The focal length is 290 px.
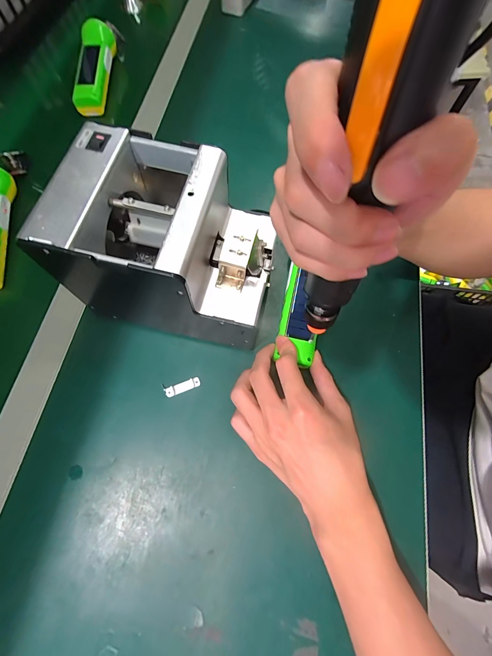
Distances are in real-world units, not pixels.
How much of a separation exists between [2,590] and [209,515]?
0.19m

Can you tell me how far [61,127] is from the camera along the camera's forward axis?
2.181 feet

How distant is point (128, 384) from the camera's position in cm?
31.8

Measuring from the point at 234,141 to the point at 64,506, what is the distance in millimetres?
546

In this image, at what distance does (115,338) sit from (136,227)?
0.14m

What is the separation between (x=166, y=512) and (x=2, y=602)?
15.0 centimetres

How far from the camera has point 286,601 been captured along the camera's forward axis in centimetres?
25.6

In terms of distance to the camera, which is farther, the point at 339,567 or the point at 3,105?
the point at 3,105

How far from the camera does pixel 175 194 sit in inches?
11.20

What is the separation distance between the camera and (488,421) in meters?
0.36

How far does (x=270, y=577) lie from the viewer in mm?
261

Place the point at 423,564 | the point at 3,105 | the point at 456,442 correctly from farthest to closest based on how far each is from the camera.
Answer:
the point at 3,105
the point at 456,442
the point at 423,564

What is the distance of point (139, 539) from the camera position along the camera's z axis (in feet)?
0.88

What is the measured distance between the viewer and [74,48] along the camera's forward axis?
0.64 m

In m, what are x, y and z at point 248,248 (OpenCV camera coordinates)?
(0.002, -0.070, 0.258)

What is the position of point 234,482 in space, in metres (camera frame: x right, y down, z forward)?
(-0.011, 0.152, 0.287)

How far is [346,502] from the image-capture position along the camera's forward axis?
0.23m

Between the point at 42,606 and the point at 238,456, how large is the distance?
0.20m

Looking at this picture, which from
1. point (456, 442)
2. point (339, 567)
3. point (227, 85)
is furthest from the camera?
point (227, 85)

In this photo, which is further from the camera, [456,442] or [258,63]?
[258,63]

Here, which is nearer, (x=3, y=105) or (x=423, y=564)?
(x=423, y=564)

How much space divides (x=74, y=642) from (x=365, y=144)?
40.2 centimetres

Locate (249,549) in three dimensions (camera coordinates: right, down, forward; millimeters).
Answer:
(4, 202, 266)
